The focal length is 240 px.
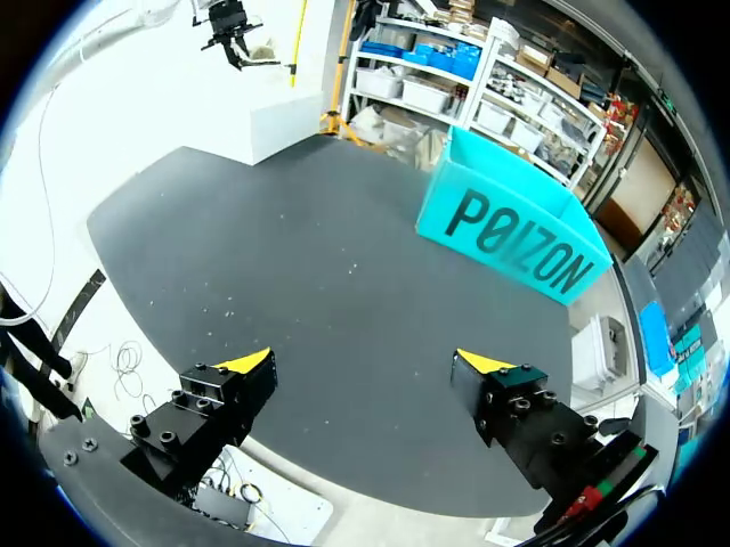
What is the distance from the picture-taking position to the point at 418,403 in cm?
25.1

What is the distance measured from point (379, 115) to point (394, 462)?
2.648 m

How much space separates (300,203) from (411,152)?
5.000 ft

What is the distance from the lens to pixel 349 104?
6.817 feet

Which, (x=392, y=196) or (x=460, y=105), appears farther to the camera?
(x=460, y=105)

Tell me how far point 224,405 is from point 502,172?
26.71 inches

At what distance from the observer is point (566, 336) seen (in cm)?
34.7

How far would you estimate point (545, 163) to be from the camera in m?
1.537

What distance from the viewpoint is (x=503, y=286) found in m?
0.395

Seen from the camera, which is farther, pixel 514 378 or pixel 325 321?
pixel 325 321

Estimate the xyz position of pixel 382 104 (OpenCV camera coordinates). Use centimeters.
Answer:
(16.8, -175.9, 209.7)

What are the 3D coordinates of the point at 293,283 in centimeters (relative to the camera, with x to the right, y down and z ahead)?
(-10.0, 1.6, 32.2)

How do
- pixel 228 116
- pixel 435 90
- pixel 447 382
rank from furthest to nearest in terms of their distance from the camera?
pixel 435 90 → pixel 228 116 → pixel 447 382

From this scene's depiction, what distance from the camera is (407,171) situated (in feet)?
1.930

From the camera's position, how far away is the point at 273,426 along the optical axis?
0.675 ft

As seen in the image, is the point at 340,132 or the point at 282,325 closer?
the point at 282,325

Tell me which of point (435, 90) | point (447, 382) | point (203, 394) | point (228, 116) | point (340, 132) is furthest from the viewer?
point (340, 132)

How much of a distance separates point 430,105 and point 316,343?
2196 millimetres

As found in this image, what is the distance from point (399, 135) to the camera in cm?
209.1

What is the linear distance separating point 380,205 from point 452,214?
0.496ft

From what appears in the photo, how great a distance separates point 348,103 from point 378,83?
0.438 m

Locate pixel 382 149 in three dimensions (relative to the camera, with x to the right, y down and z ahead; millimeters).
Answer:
(146, -1111, 2009)

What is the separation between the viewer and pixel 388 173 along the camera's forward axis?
55.9 centimetres
